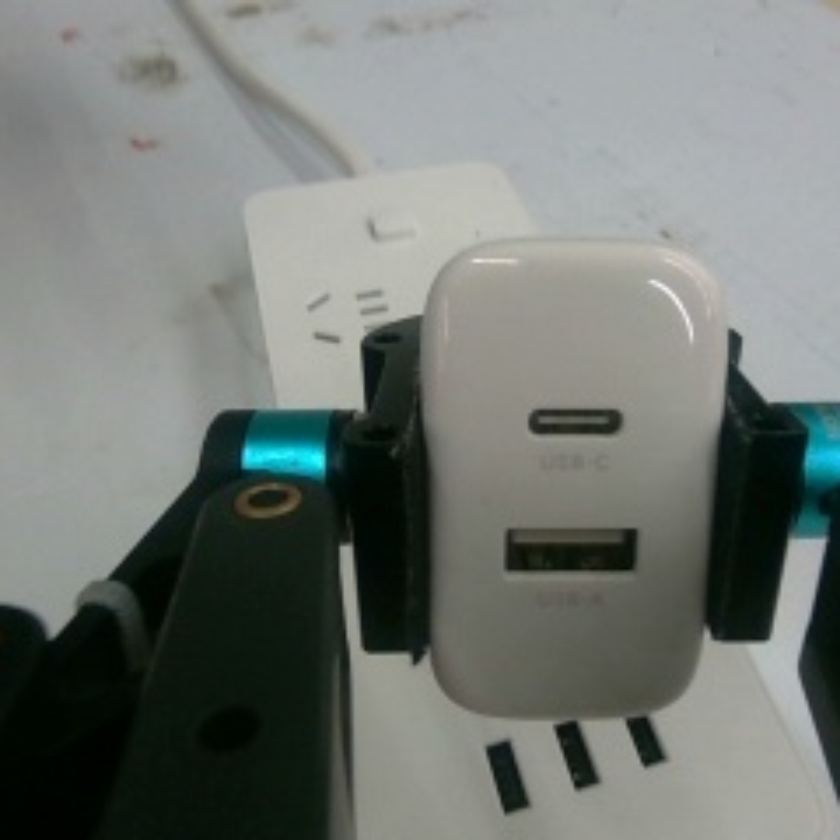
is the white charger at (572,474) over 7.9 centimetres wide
no

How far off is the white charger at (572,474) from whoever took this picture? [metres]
0.091 metres

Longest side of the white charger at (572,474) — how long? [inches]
2.3 inches

